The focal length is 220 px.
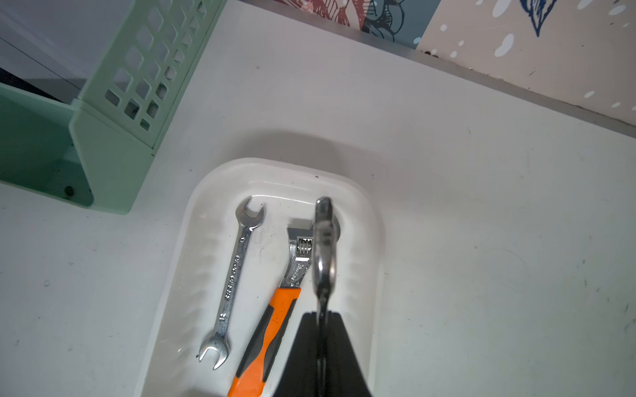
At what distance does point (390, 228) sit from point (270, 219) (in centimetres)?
13.6

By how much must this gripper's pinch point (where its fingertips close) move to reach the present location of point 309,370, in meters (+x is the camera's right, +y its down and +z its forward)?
(-0.003, -0.004, -0.031)

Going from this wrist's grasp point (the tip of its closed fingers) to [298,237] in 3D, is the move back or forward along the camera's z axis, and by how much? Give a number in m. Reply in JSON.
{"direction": "forward", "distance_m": 0.141}

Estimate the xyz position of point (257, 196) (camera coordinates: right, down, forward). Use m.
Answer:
(-0.064, -0.001, 0.244)

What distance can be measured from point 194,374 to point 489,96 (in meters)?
0.471

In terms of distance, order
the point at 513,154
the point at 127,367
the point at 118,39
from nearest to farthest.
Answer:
the point at 118,39 < the point at 127,367 < the point at 513,154

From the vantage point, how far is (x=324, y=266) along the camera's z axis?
81mm

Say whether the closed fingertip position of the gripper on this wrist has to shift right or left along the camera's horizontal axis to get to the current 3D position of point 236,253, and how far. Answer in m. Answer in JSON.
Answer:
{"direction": "left", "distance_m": 0.083}

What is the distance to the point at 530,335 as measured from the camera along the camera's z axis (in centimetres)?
25.7

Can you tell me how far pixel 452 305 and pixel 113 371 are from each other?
1.116 ft

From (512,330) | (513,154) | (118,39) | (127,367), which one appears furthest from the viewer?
(513,154)

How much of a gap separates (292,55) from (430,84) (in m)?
0.188

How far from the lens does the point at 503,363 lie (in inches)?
9.72

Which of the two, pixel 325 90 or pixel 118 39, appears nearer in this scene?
pixel 118 39

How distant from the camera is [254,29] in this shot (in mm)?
283

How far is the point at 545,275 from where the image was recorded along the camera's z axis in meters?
0.274

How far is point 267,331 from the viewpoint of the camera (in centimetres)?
21.3

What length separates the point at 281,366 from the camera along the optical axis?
21.4cm

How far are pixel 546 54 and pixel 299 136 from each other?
14.99 inches

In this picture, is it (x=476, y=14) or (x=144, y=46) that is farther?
(x=476, y=14)

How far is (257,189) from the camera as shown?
0.239 metres

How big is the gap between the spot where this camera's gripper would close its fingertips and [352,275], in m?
0.148

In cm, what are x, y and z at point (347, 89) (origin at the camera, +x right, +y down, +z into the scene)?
(4.0, -12.9, 28.5)

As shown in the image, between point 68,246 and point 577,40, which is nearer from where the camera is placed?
point 68,246

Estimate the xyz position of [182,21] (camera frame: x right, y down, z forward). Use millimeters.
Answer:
(-137, -168, 226)

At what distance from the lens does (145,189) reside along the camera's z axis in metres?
0.230

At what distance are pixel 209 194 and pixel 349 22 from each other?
11.68 inches
